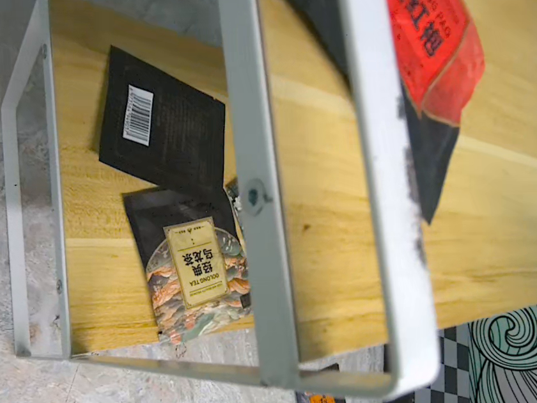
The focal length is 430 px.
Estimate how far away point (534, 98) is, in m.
0.20
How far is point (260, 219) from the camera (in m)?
0.10
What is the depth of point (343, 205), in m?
0.10
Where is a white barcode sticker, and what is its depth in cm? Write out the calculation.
Pixel: (136, 130)
Edges: (135, 141), (141, 89)
Span in the image = √((141 - 135)² + (141 - 89)²) = 52 px
Real span ≈ 3.4 cm
Depth = focal length × real span / span in the image = 430 × 3.4 / 52 = 28.1 cm
